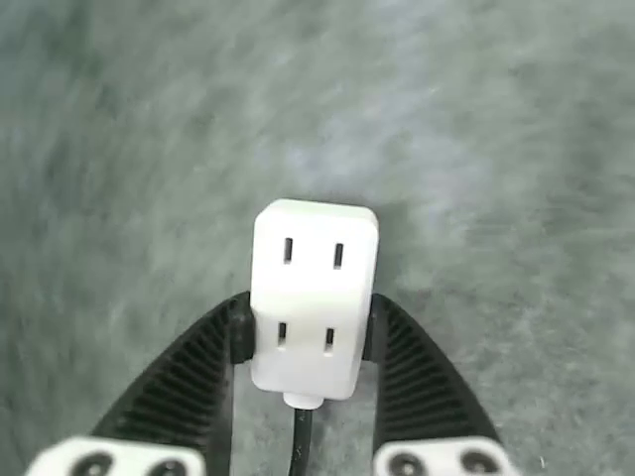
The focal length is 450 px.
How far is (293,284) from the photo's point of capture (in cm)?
11.6

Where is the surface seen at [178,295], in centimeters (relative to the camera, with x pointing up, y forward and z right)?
(-1.7, 13.5, -4.5)

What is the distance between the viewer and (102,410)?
0.471ft

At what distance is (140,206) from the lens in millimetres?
129

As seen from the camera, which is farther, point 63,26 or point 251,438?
point 251,438

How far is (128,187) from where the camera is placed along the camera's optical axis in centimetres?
12.8

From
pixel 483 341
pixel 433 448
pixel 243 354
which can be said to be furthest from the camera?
pixel 483 341

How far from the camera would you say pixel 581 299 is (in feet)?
0.45

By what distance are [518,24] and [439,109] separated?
3.0 centimetres

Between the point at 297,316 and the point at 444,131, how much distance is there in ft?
0.22

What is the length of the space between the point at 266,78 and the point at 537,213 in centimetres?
8.6

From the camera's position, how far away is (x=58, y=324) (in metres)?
0.14

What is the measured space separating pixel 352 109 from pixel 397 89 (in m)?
0.01

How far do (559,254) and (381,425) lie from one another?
8.2cm

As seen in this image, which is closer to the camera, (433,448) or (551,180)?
(433,448)

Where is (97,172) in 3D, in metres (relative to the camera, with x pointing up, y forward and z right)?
(0.019, 0.126, -0.065)

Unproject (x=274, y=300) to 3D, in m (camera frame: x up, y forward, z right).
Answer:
(-0.016, 0.117, -0.014)

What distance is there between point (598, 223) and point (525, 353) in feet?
0.15

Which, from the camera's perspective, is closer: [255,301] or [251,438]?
[255,301]

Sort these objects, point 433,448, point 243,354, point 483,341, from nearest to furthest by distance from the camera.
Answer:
point 433,448, point 243,354, point 483,341

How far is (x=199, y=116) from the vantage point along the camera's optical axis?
0.12 m

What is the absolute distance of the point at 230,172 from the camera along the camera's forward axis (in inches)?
5.01

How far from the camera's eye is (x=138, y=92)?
0.399ft
